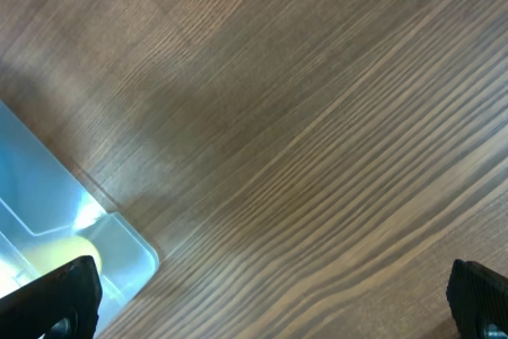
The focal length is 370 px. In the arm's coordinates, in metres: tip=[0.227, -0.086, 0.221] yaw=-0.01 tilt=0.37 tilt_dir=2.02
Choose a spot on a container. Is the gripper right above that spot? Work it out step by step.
Container: pixel (22, 205)
Spot straight below the gripper: (329, 155)
Offset right in the image ≈ -0.248 m
Offset up in the image ≈ -0.039 m
Image right, in the arm's axes = (cos(yaw), sin(yaw)) = (cos(-0.01), sin(-0.01)) = (1.000, -0.010)
Image up, in the arm's axes = (-sin(yaw), cos(yaw)) = (0.010, 1.000)
Move = offset right · image right + offset up · image up = -0.248 · (1.000, -0.010) + (-0.039) · (0.010, 1.000) = (-0.248, -0.037) m
Goal = tip + move = (0.227, -0.086) + (-0.248, -0.037) = (-0.021, -0.123) m
Length of the move = √((-0.248)² + (-0.037)²) = 0.251 m
Lined up (within 0.02 m)? 0.251 ≥ 0.02, so no
